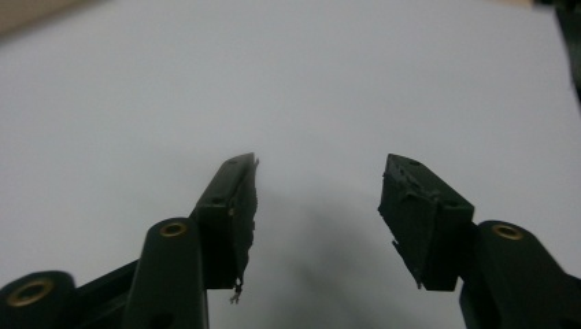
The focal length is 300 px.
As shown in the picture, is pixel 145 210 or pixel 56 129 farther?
pixel 56 129

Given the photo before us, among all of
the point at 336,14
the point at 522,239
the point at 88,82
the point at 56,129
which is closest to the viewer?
the point at 522,239

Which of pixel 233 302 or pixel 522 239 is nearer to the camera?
pixel 522 239

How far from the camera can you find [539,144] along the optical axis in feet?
0.629

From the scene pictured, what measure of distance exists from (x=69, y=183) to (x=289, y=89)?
0.457ft

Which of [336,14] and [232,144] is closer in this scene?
[232,144]

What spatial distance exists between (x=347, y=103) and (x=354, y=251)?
0.335ft

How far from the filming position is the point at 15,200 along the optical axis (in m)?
0.145

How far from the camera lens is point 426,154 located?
0.180 meters

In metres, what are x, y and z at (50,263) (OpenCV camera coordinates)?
(-0.105, 0.044, 0.130)

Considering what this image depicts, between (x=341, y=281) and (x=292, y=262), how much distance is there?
2.4cm

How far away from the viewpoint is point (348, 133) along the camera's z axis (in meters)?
0.186

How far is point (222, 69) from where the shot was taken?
0.213 m

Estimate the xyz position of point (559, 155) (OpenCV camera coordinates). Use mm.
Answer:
(171, -5, 188)

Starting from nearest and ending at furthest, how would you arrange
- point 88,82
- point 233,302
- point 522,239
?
point 522,239 → point 233,302 → point 88,82

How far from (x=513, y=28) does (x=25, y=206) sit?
39.3 centimetres

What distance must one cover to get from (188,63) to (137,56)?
0.123 feet

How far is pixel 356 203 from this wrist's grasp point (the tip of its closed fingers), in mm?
54

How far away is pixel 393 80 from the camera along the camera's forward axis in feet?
0.719

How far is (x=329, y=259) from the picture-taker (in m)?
0.139

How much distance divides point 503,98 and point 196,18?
248 mm

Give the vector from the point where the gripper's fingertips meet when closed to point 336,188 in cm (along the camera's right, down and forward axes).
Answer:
(1.6, 0.7, 4.9)

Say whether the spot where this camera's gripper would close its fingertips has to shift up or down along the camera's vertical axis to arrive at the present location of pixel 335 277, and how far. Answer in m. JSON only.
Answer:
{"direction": "down", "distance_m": 0.045}

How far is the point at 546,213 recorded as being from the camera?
0.162m

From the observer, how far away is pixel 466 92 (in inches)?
8.56

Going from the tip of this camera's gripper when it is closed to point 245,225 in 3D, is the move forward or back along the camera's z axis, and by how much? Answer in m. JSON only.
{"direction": "back", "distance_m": 0.028}

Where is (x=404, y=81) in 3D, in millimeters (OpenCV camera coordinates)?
(85, -61, 219)
